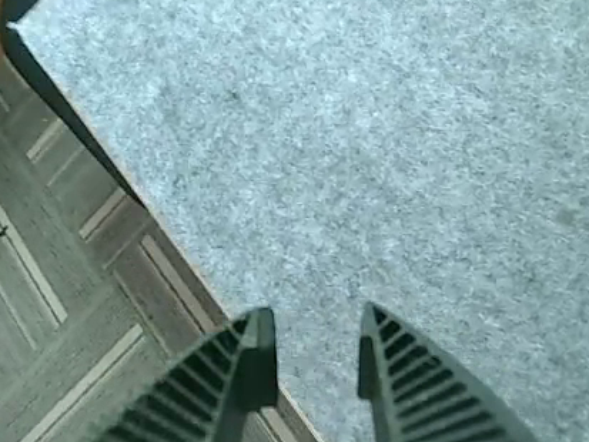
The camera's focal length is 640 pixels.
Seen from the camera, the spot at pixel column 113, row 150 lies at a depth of 38.1 centimeters.
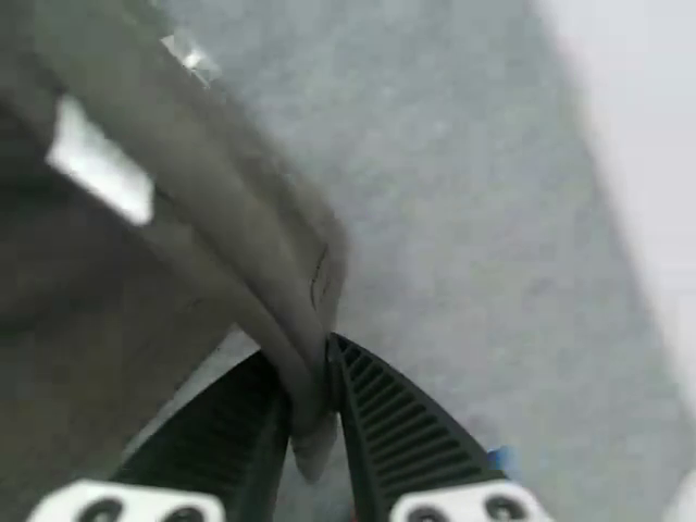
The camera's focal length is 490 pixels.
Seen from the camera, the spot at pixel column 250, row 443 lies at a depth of 9.0 centimeters.
